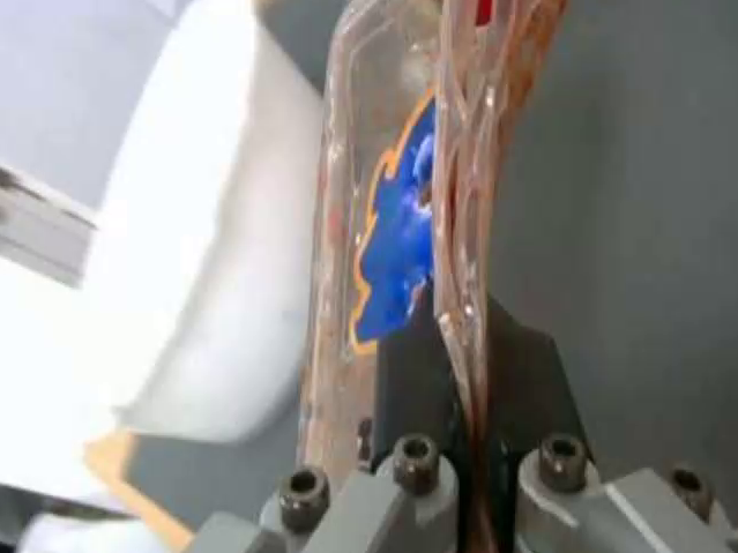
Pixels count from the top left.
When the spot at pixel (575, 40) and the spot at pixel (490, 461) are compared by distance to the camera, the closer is the spot at pixel (490, 461).
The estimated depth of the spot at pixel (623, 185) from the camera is 0.22 m.
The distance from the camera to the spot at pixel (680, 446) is 0.17 m.
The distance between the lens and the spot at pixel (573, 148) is 0.25 m.
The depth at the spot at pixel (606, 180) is 0.23 m.
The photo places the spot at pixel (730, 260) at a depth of 0.18 m.
